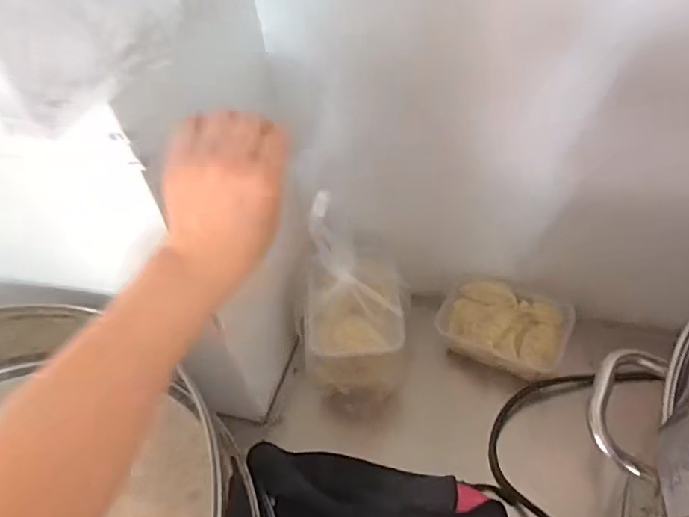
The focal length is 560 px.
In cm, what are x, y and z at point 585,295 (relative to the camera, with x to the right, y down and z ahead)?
(34.4, 5.3, 78.0)

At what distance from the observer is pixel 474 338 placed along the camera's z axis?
73.3cm

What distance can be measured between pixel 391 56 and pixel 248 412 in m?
0.47

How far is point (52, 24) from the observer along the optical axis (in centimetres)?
32.4

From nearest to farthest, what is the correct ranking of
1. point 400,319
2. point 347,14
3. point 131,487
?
point 131,487
point 347,14
point 400,319

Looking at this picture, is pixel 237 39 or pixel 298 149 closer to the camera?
pixel 237 39

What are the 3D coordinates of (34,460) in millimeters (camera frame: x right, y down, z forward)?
(-151, 99, 289)

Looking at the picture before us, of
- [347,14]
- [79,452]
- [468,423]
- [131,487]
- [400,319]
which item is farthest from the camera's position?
[468,423]

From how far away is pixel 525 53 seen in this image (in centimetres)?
63.5

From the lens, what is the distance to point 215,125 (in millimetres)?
390

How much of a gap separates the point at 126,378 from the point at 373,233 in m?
0.44

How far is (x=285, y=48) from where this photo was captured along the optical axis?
628 millimetres

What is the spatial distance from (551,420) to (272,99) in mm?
560

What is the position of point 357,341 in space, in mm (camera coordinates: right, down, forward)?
(17, 98, 668)

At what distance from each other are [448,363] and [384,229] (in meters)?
0.23

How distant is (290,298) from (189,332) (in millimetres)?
396

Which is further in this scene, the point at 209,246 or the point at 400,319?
the point at 400,319

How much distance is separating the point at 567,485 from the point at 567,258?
1.015 ft

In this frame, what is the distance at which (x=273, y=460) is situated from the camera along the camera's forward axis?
698 mm

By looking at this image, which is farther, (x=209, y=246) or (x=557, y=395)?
(x=557, y=395)

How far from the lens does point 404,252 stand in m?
0.74

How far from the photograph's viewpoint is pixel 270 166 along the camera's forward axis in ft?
1.27

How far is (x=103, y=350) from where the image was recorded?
0.33 m
